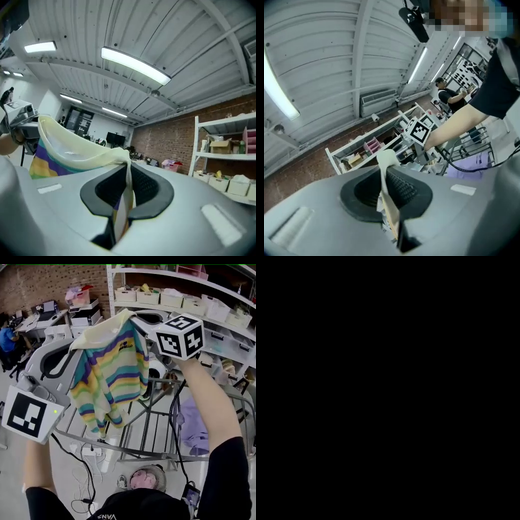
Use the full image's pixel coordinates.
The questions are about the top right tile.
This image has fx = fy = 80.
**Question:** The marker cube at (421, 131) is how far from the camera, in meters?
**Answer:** Approximately 0.234 m.

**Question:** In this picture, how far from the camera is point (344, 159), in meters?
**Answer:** Approximately 1.077 m.

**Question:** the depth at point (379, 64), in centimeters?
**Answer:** Approximately 142.8 cm.

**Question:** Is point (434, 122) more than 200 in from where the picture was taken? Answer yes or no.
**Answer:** No.

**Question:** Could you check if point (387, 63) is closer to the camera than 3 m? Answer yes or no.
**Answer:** Yes.

